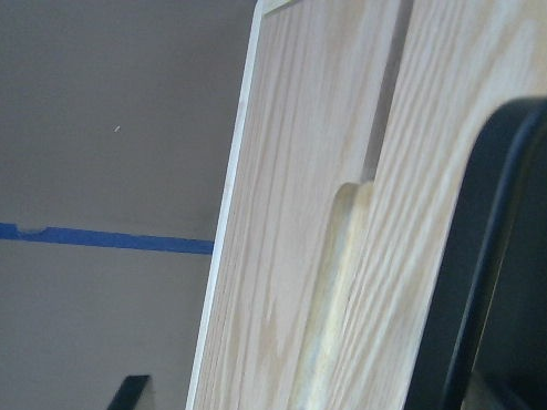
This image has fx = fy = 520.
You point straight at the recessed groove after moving 14 mm to the right and 4 mm up.
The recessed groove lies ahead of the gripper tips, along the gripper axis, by 67 mm.
